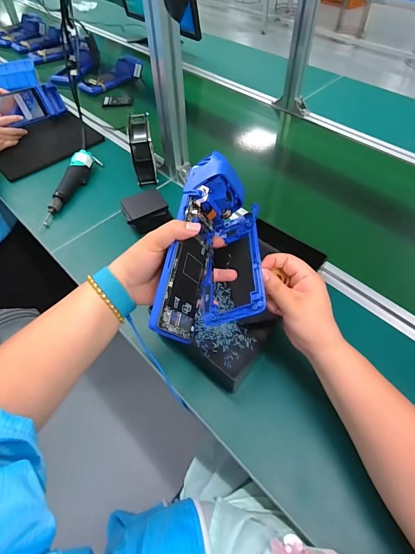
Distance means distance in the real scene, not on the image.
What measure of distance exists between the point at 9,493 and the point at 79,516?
0.860 metres

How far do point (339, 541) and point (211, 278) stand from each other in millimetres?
313

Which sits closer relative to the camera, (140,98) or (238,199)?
(238,199)

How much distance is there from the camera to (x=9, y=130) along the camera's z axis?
2.545 feet

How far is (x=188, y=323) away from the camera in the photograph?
0.395m

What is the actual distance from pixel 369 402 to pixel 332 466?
0.397 feet

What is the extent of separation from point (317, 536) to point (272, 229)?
0.406m

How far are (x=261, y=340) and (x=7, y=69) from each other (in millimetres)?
1181

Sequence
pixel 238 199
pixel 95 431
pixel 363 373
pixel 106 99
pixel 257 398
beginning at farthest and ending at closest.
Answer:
pixel 95 431, pixel 106 99, pixel 257 398, pixel 238 199, pixel 363 373

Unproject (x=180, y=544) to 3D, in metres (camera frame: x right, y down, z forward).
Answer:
(-0.022, 0.220, 0.314)

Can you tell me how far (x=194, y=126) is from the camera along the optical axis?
127.2 centimetres

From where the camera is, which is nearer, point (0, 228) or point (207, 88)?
point (0, 228)

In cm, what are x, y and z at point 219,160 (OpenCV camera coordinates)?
(1.6, -14.8, 39.0)

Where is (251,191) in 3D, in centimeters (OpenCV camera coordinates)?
(16.5, -32.8, 118.3)

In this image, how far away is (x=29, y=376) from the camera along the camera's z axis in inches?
13.15

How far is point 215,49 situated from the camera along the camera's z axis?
1211mm

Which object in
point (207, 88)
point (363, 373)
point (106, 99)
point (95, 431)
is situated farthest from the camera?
point (207, 88)

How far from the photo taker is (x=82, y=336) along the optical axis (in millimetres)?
359

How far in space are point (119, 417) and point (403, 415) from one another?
0.897m

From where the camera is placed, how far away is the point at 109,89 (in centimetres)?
99.1

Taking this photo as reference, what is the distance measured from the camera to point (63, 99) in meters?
0.901

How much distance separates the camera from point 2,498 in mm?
266

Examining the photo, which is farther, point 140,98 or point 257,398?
point 140,98
